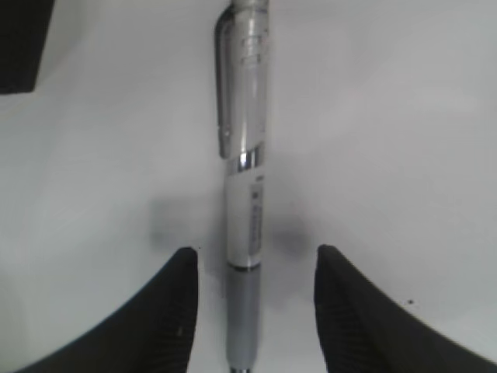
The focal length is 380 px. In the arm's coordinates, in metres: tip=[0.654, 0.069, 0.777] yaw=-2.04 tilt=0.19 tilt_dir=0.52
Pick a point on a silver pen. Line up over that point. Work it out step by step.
Silver pen: at (241, 194)
Going straight down, the gripper lands at: (259, 263)
Offset right in the image ≈ -0.006 m
Offset up in the image ≈ 0.024 m
Image right, in the arm's axes = (cos(yaw), sin(yaw)) = (cos(-2.04), sin(-2.04)) = (-0.452, -0.892)
Image up, in the arm's axes = (-sin(yaw), cos(yaw)) = (0.892, -0.452)
Move = offset right * image right + offset up * image up = -0.006 * (-0.452, -0.892) + 0.024 * (0.892, -0.452) = (0.024, -0.005) m
Target = tip + move = (0.654, 0.069) + (0.024, -0.005) = (0.678, 0.064) m
Distance to move = sqrt(0.024^2 + (-0.005)^2) = 0.025 m
Lined up before the move (within 0.02 m)? 0.025 >= 0.02, so no
